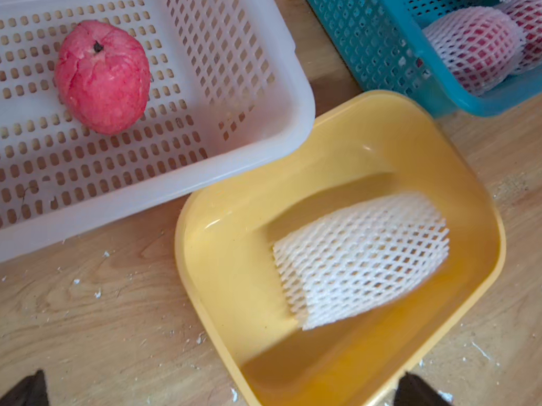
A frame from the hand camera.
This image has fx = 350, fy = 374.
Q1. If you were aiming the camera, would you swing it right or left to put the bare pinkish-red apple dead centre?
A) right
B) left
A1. B)

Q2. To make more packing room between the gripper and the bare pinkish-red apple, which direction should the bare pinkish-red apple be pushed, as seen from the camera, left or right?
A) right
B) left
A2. B)

